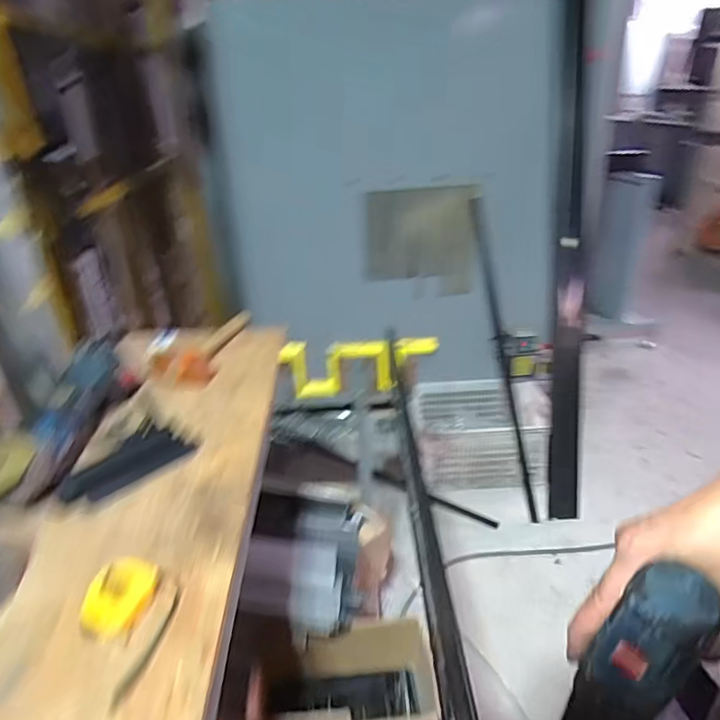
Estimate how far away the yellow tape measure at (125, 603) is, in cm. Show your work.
Opposite edges: (134, 557), (100, 639)
True span ≈ 9.6 cm
Span in the image = √((134 - 100)² + (639 - 557)²) = 89 px
Focal length ≈ 520 px
Depth = focal length × true span / span in the image = 520 × 9.6 / 89 = 56.1 cm
